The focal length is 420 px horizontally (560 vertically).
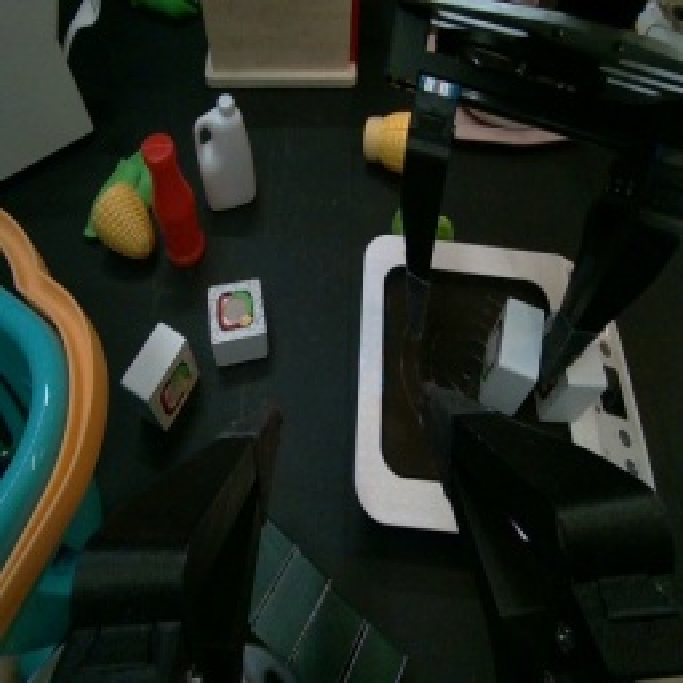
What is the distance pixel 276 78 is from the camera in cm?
42.0

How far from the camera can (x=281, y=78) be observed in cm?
42.0

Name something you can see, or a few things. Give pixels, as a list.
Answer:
- red bottle [169,193]
- white bottle [222,153]
- scale [380,401]
